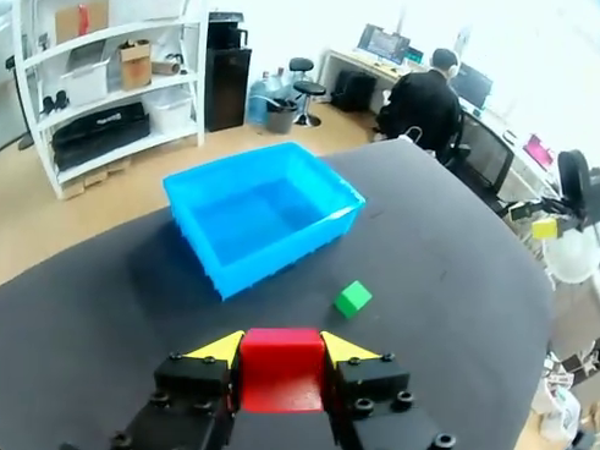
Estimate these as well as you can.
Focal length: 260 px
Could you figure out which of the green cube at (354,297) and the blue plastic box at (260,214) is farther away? the blue plastic box
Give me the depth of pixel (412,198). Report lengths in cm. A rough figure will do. 52 centimetres
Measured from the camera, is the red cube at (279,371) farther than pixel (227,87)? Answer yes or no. no
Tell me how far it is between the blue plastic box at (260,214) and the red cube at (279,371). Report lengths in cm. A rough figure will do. 31 centimetres
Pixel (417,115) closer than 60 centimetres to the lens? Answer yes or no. no
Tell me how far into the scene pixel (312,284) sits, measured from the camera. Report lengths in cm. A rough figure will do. 33 centimetres
